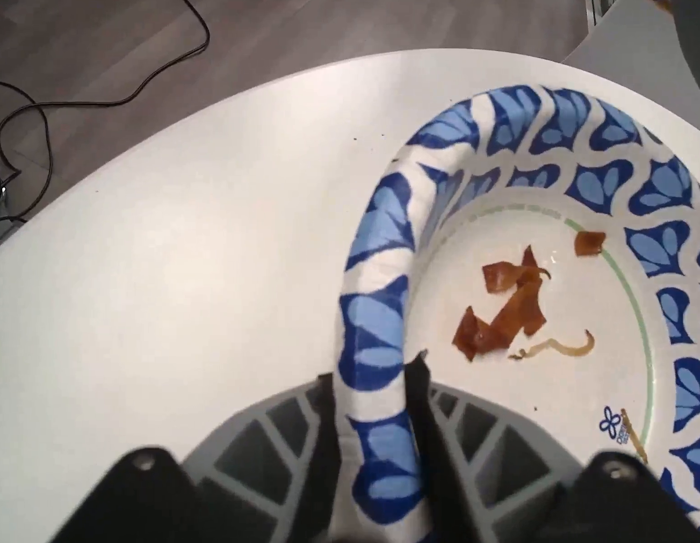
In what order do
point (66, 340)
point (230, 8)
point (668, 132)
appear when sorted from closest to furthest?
point (66, 340), point (668, 132), point (230, 8)

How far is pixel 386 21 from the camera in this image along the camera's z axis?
5.491ft

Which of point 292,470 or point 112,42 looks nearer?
point 292,470

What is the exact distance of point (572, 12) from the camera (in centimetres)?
251.0

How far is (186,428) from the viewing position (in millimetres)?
120

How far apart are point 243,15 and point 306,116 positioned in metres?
1.475

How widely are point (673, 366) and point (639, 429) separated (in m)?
0.030

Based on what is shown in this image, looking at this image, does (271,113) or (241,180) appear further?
(271,113)

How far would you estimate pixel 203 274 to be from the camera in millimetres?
142

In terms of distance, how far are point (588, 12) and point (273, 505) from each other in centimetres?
351.4

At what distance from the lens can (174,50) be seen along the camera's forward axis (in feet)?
4.009

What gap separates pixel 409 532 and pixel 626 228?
0.150m

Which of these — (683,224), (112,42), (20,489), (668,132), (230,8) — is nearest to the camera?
(20,489)

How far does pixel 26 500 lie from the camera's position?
98mm

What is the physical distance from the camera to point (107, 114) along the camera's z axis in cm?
105.1

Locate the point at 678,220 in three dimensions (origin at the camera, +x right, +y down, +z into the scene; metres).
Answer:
(0.131, -0.020, 0.158)

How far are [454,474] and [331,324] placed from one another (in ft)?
0.262

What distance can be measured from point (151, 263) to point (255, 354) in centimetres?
4.4

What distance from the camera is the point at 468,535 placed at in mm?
64

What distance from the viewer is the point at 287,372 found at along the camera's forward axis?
13.7 cm

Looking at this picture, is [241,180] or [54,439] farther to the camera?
[241,180]

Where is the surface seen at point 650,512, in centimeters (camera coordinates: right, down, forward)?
(4.6, 3.8, 5.9)

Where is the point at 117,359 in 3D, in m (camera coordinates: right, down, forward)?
(-0.065, 0.025, 0.122)
